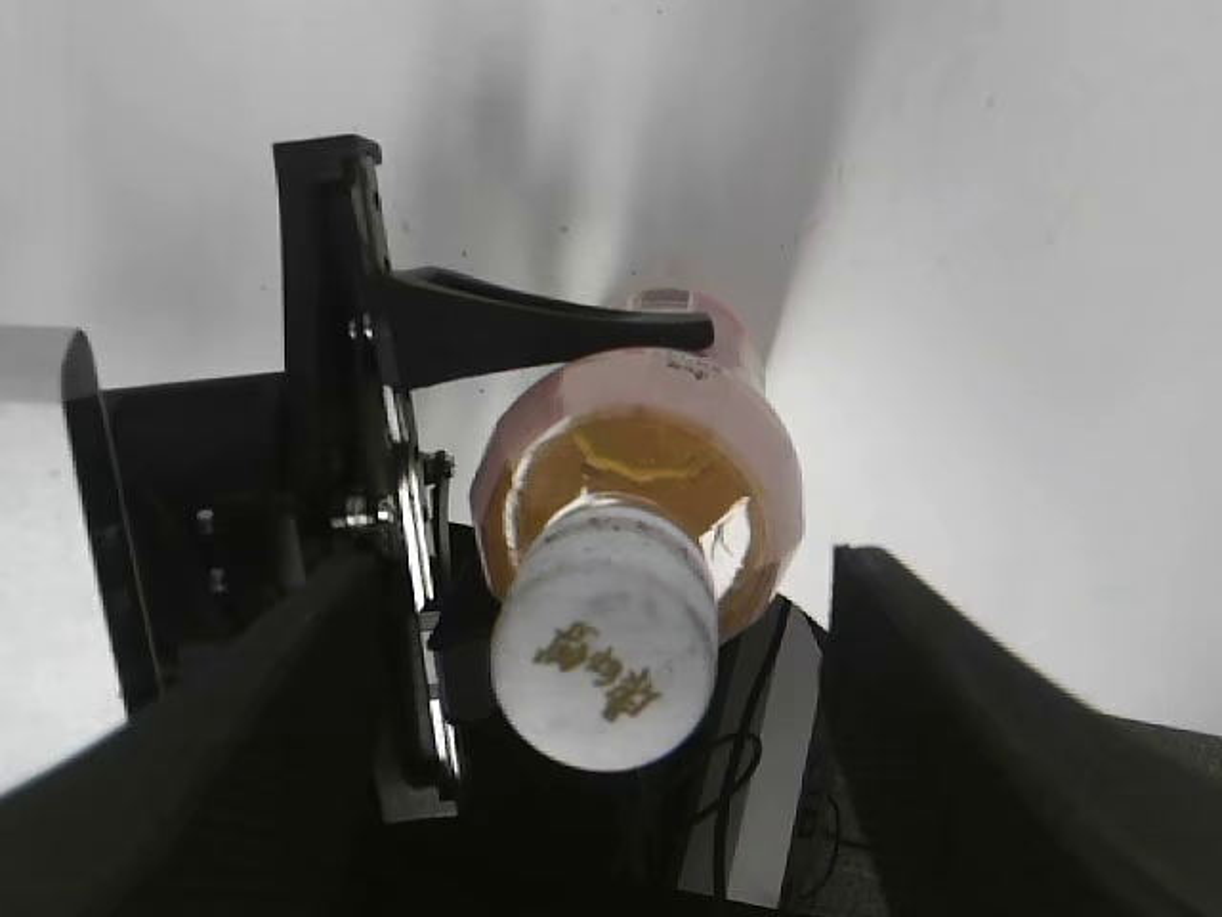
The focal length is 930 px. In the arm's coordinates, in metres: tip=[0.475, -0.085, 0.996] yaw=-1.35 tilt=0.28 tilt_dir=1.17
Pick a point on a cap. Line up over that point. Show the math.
Cap: at (606, 656)
Where the gripper would land: (607, 618)
Error right in the image: about 0.000 m
Error up in the image: about -0.005 m
Image right, in the arm's axes = (cos(yaw), sin(yaw)) = (cos(-1.35), sin(-1.35)) = (0.219, -0.976)
Image up, in the arm's axes = (-sin(yaw), cos(yaw)) = (0.976, 0.219)
Move = error right * image right + error up * image up = 0.000 * (0.219, -0.976) + (-0.005) * (0.976, 0.219) = (-0.005, -0.001) m
Goal = tip + move = (0.475, -0.085) + (-0.005, -0.001) = (0.470, -0.086) m
Length of the move = sqrt((-0.005)^2 + (-0.001)^2) = 0.005 m
Lined up already (within 0.02 m)? 0.005 < 0.02, so yes
